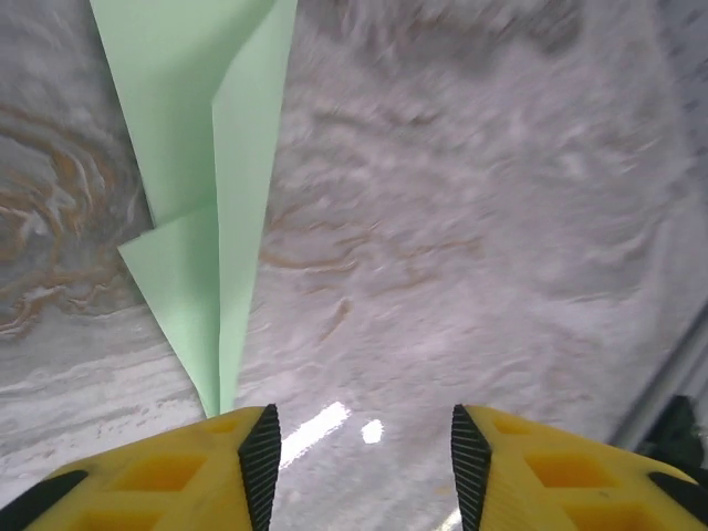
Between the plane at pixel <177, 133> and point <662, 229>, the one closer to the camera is the plane at pixel <177, 133>.
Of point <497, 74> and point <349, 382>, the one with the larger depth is point <497, 74>.
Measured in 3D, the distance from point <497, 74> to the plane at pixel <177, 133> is 21.4 centimetres.
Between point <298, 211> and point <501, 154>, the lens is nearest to point <298, 211>.
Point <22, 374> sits 14.0 centimetres from the camera.
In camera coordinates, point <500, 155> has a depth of 28.4 centimetres.
